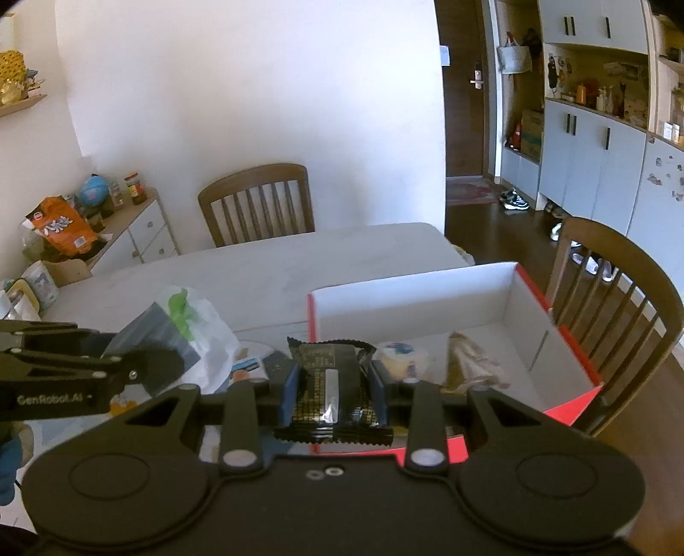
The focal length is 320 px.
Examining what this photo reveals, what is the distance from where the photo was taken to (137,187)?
1.143 metres

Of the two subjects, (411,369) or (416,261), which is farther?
(416,261)

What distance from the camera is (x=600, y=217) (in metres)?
1.497

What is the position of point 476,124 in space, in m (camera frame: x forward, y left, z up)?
(2.595, -1.384, 1.640)

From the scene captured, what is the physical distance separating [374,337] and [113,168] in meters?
1.439

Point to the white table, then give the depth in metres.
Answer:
[278, 265], 0.649 metres

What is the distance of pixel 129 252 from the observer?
100.4 centimetres

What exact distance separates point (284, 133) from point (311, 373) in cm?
124.4

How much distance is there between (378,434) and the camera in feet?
0.377

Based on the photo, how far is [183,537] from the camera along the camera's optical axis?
3.3 cm

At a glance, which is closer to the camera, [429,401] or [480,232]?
[429,401]

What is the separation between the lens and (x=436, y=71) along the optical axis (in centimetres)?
101.5

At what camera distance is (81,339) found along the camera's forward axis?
16.5 centimetres

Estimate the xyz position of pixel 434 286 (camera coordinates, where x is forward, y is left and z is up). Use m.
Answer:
(0.392, -0.126, 0.006)

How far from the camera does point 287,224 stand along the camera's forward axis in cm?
135.7

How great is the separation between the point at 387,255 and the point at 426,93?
35.46 inches

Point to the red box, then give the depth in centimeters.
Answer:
[569, 342], 26.7 centimeters

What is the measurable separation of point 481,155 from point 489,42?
1.205m

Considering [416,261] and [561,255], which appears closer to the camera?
[416,261]

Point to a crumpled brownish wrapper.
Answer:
[466,362]

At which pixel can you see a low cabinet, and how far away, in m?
(137,231), 1.070 m
